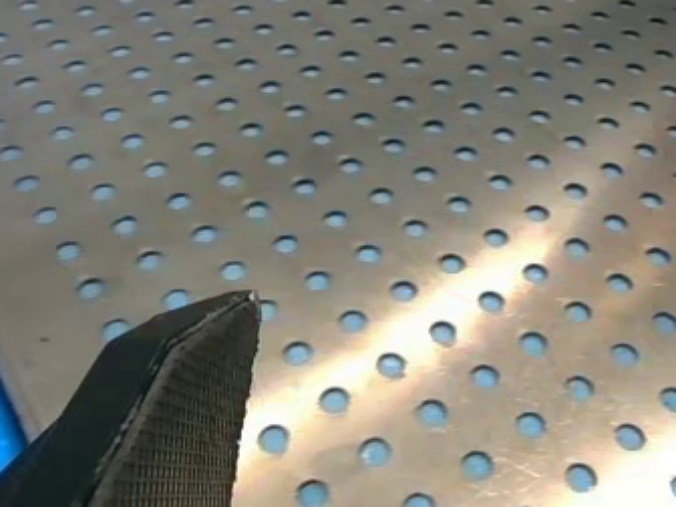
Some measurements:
Query: Between the surface at <598, 198> and the surface at <188, 107>, what's the distance?
(A) 60mm
(B) 126mm
Result: (B) 126mm
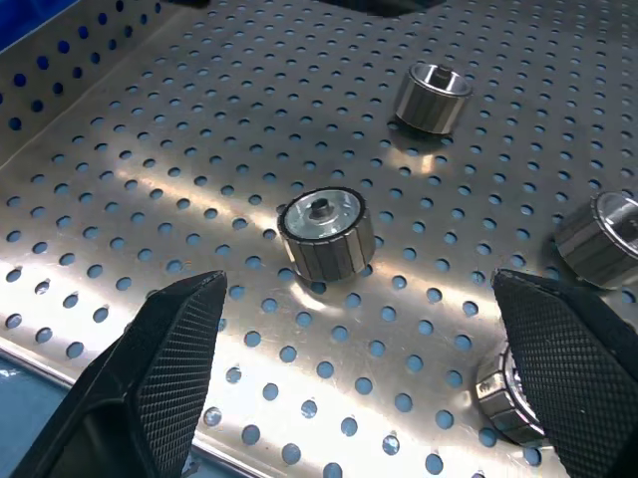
Query: Between the surface at <190, 70> and the surface at <611, 403>, what's the distance?
(A) 849mm
(B) 153mm
(C) 271mm
(D) 479mm
Result: (C) 271mm
